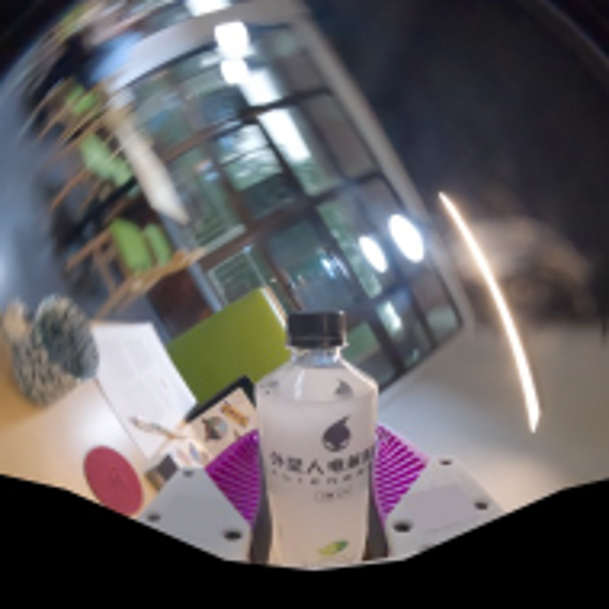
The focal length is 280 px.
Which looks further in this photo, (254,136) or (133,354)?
(254,136)

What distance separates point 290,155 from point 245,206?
73.1 centimetres

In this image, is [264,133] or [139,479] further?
[264,133]

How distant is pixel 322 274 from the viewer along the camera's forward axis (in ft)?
9.409

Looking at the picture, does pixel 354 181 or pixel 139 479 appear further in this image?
pixel 354 181

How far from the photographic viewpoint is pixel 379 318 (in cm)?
302.1

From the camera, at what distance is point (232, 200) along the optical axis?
103.39 inches

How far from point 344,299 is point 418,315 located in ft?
3.112

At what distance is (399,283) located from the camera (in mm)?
3032

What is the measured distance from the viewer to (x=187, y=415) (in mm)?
514

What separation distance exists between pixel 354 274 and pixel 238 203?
140.4 centimetres

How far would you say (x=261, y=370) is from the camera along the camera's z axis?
108.1cm

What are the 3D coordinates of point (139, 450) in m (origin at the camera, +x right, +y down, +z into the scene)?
(-0.243, 0.207, 0.311)

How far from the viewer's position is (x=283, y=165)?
265.4cm

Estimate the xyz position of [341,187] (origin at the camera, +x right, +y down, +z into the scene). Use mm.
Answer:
(382, -1253, 2794)

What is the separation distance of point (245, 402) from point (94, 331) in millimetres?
350

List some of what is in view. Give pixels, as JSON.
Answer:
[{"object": "clear plastic water bottle", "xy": [322, 440]}]

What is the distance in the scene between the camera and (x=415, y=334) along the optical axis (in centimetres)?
312.2
